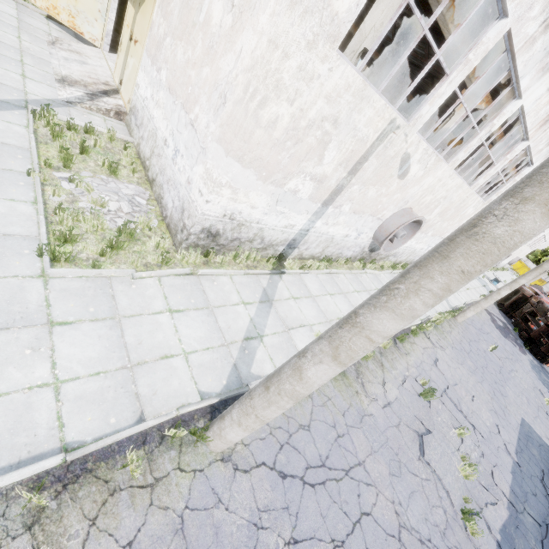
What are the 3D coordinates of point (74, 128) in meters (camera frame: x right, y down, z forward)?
(-5.81, -4.24, 7.96)

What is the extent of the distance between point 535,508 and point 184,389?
1163 cm

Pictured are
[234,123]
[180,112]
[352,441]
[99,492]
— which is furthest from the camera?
[180,112]

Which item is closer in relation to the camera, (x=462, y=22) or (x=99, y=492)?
(x=99, y=492)

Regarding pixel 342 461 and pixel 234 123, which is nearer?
pixel 234 123

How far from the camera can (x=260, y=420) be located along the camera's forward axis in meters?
3.77

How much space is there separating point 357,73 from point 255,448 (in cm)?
741

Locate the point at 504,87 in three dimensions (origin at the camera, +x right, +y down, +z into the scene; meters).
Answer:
(12.68, -10.27, 15.12)

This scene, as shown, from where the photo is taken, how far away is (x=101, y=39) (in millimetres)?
12062

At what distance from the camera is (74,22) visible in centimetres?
1173

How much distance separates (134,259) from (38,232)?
177cm

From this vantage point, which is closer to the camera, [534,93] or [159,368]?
[159,368]

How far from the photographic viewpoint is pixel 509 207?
188 cm

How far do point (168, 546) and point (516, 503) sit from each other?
10187 millimetres

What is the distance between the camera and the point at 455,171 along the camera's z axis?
443 inches

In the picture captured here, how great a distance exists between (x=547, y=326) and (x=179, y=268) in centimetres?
2810

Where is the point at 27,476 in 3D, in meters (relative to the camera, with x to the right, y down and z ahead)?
(-2.94, 2.40, 3.26)

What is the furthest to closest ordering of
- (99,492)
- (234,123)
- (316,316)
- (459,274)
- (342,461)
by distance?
(316,316)
(342,461)
(234,123)
(99,492)
(459,274)

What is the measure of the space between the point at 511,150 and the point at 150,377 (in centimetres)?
1642

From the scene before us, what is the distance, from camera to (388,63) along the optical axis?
2531cm

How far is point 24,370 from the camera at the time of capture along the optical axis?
392 centimetres

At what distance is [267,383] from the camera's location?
11.8ft

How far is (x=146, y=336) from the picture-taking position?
17.2 ft
